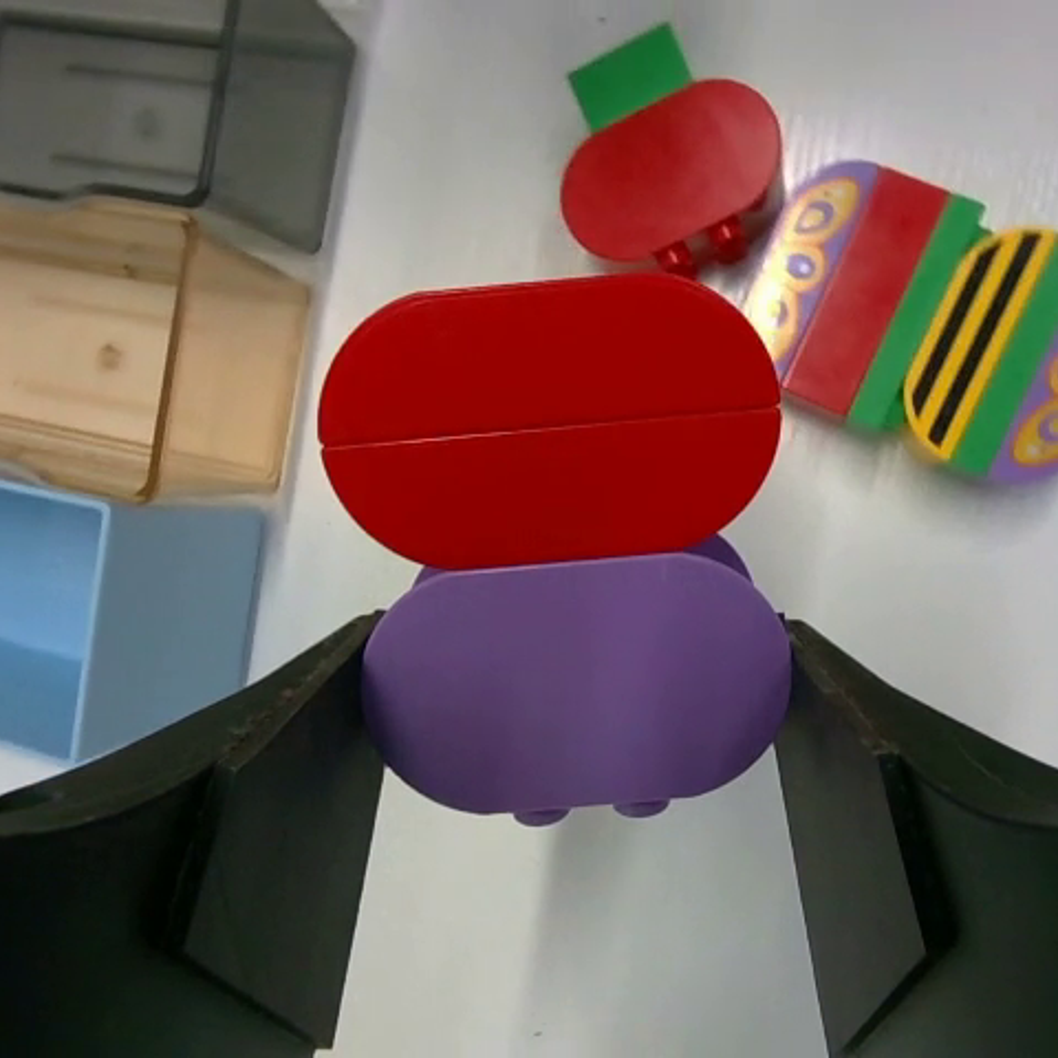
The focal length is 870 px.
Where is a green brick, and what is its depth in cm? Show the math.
Pixel: (644, 67)
Opposite edges: (577, 103), (680, 52)
Size in the image = sqrt((680 - 577)^2 + (103 - 52)^2) = 115 px
Physical size: about 3.1 cm
Distance from the camera = focal length * physical size / size in the image = 870 * 3.1 / 115 = 23.5 cm
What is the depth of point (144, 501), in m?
0.234
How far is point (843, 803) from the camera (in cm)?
10.0
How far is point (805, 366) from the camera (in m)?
0.227
